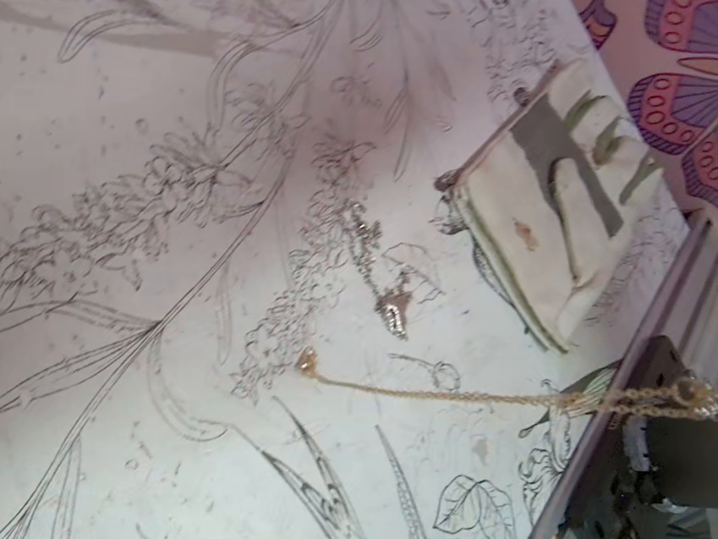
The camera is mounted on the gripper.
The point at (168, 266) lies at roughly 0.232 metres from the camera.
The point at (340, 492) has a depth from the camera of 0.265 metres.
The estimated depth of the point at (640, 150) from the camera is 0.557 metres.
